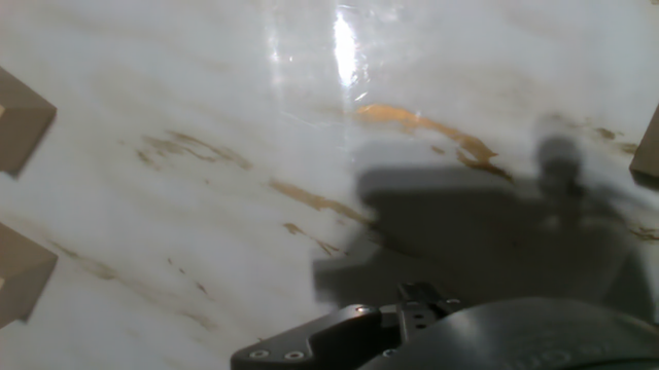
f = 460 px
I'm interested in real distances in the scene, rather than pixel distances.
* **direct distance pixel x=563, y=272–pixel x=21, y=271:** 34.7 centimeters
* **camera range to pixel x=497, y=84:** 29.1 centimeters
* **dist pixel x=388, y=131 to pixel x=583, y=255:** 15.1 centimeters
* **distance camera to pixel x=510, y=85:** 29.0 centimeters
